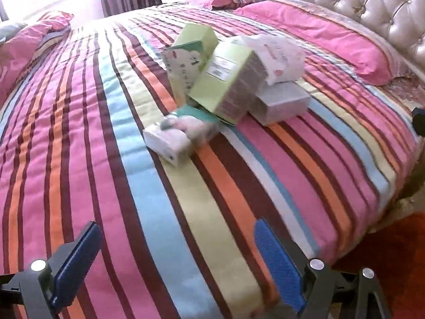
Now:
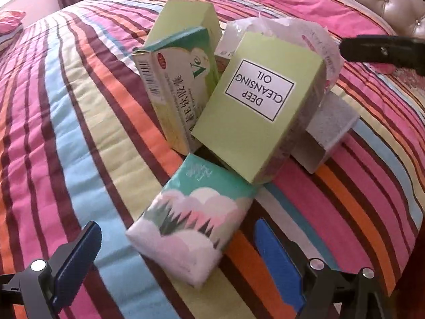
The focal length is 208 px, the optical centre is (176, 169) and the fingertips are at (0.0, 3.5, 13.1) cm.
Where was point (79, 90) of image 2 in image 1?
[125, 76]
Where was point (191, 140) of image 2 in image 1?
[188, 100]
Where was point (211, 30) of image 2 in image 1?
[209, 43]
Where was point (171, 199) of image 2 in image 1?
[170, 118]
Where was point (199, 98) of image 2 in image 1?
[194, 77]
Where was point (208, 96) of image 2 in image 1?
[198, 75]
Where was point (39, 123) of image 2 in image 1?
[95, 91]
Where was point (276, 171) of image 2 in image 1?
[236, 118]
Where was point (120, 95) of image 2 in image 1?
[152, 80]
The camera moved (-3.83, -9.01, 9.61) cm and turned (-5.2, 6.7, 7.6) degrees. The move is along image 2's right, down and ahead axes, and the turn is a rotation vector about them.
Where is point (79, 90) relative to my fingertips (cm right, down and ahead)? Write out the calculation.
In image 1: (125, 76)
Lens distortion: too large to triangulate
Estimated depth: about 23.0 cm
Right of the camera: about -12.4 cm
Down from the camera: about -10.1 cm
Offset = (right, down, depth) - fingertips = (-12.4, -10.1, 23.0) - (0.0, 3.5, 13.1) = (-12.4, -13.6, 9.9) cm
Between the fingers? no
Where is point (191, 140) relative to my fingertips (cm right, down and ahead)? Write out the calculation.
In image 1: (188, 100)
Lens distortion: too large to triangulate
Estimated depth: about 15.0 cm
Right of the camera = (x - centre x) * depth / focal length = (191 - 176) * 15.0 / 208 = 1.1 cm
Down from the camera = (y - centre y) * depth / focal length = (140 - 169) * 15.0 / 208 = -2.1 cm
Offset = (right, down, depth) - fingertips = (1.1, -2.1, 15.0) - (0.0, 3.5, 13.1) = (1.1, -5.6, 1.9) cm
Between the fingers? no
